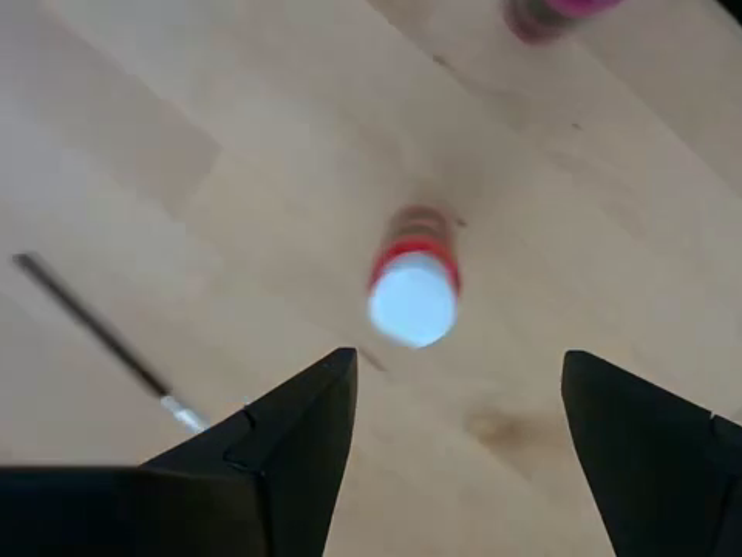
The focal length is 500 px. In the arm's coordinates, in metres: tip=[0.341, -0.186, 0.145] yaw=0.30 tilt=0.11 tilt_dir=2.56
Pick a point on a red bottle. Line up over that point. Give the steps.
Red bottle: at (415, 288)
Spot straight below the gripper: (456, 304)
Gap right in the image: about -0.012 m
Gap up in the image: about 0.005 m
Image right, in the arm's axes = (cos(yaw), sin(yaw)) = (cos(0.30), sin(0.30)) = (0.955, 0.296)
Image up, in the arm's axes = (-sin(yaw), cos(yaw)) = (-0.296, 0.955)
Move = gap right * image right + gap up * image up = -0.012 * (0.955, 0.296) + 0.005 * (-0.296, 0.955) = (-0.013, 0.001) m
Target = tip + move = (0.341, -0.186) + (-0.013, 0.001) = (0.328, -0.185) m
Length of the move = sqrt((-0.013)^2 + 0.001^2) = 0.013 m
Already lined up (within 0.02 m)? 0.013 < 0.02, so yes
